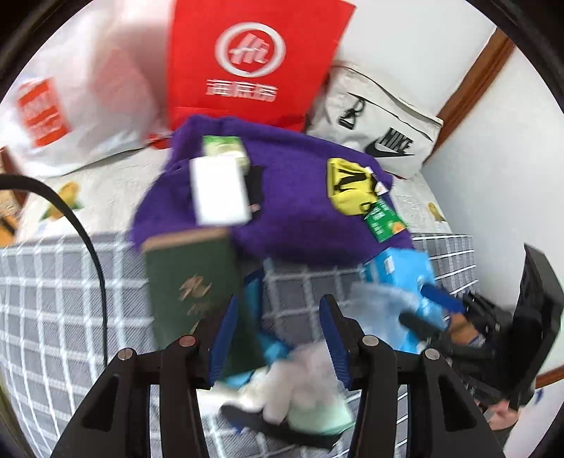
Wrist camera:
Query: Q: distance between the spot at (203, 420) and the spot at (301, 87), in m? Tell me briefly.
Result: The spot at (301, 87) lies at a distance from the spot at (203, 420) of about 0.424 meters.
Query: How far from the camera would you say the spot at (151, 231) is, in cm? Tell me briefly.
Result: In this image, the depth of the spot at (151, 231) is roughly 16.1 centimeters.
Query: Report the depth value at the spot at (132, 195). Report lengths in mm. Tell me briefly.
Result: The distance between the lens and the spot at (132, 195) is 230 millimeters.
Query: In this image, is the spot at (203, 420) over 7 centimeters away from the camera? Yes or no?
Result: yes
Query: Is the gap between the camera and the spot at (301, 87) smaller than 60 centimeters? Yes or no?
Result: yes
